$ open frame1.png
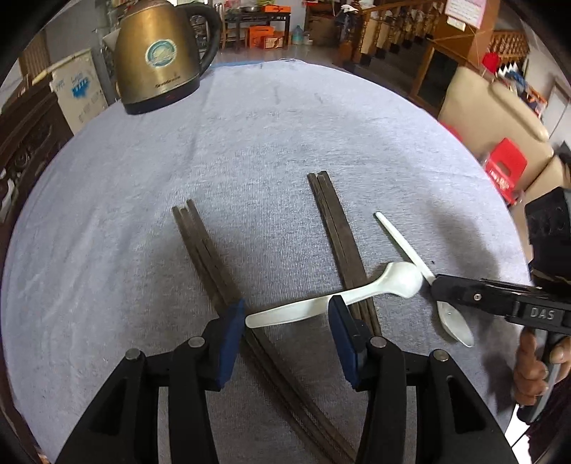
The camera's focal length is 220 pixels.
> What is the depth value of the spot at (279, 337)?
In this image, the depth of the spot at (279, 337) is roughly 142 millimeters.
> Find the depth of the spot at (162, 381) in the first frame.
Along the camera's viewing axis, the spot at (162, 381) in the first frame is 63 millimeters out.
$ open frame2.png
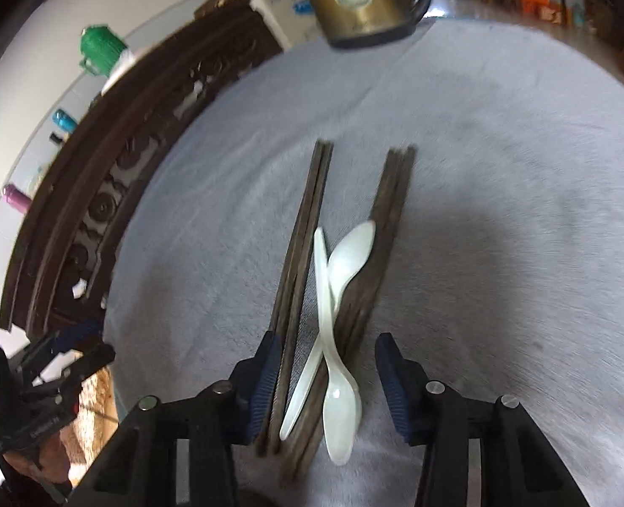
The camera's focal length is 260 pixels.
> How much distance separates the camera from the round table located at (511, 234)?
The distance between the camera and the round table located at (511, 234) comes out to 121 millimeters.
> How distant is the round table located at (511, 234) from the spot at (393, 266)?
A string stretched from the spot at (393, 266) to the round table located at (511, 234) would measure 77 millimeters.
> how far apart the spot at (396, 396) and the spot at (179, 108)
The spot at (396, 396) and the spot at (179, 108) sit about 617 millimeters from each other.
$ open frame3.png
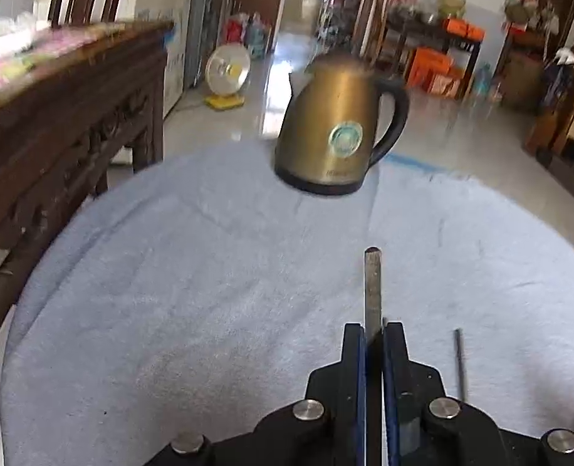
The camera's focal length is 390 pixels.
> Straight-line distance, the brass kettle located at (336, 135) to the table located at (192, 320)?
The 3D distance between the brass kettle located at (336, 135) and the table located at (192, 320) comes to 329 millimeters.
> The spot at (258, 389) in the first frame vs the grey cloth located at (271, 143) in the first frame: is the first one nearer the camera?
yes
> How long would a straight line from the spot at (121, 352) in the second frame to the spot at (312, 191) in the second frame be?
The segment joining the spot at (121, 352) in the second frame and the spot at (312, 191) in the second frame has a length of 290 millimeters.
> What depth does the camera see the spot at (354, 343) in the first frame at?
The camera sees the spot at (354, 343) in the first frame at a depth of 79 millimeters.
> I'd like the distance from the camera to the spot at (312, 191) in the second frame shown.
Along the camera's viewing axis, the spot at (312, 191) in the second frame shown is 201 millimeters out.
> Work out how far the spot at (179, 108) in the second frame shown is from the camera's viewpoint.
The scene depth at the spot at (179, 108) in the second frame shown is 450 millimeters.
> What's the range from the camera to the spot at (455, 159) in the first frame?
Along the camera's viewing axis, the spot at (455, 159) in the first frame is 275 millimeters out.
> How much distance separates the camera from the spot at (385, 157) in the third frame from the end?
The scene depth at the spot at (385, 157) in the third frame from the end is 243 millimeters.
